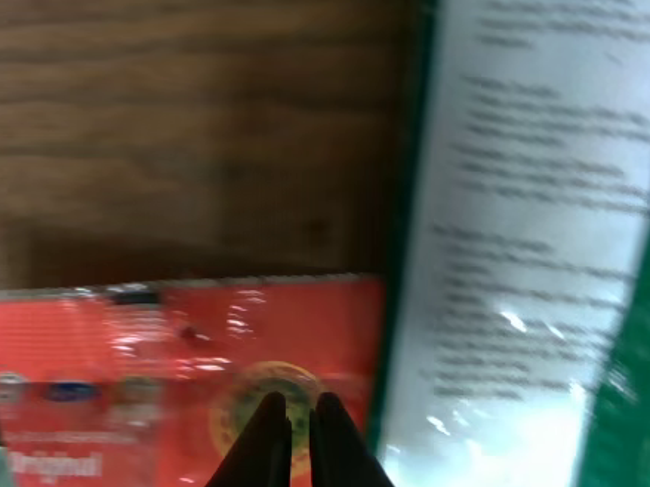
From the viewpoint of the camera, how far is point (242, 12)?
5.09 inches

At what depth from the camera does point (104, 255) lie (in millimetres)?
137

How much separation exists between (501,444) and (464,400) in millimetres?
14

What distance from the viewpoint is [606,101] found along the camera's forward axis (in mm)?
107

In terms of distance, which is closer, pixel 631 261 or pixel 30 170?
pixel 631 261

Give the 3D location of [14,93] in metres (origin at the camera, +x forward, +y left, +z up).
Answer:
(0.132, 0.089, 0.043)

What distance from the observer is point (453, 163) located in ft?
0.355

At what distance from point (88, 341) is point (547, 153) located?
0.387 feet

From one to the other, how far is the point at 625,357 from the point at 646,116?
5.4cm

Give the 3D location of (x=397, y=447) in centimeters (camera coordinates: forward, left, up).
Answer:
(11.4, -1.7, -4.8)

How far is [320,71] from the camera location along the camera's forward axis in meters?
0.131

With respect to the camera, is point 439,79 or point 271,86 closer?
point 439,79

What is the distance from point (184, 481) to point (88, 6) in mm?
129

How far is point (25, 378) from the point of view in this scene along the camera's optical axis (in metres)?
0.119

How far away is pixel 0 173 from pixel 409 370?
0.416 feet

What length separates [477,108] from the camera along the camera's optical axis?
0.107 metres

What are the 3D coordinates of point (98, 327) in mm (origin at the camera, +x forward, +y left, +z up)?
(118, 58, -21)

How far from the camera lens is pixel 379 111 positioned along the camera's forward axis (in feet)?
0.434

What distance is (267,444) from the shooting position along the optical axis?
0.072m

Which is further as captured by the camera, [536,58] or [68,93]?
[68,93]

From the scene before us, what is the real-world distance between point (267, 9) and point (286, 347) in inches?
3.54
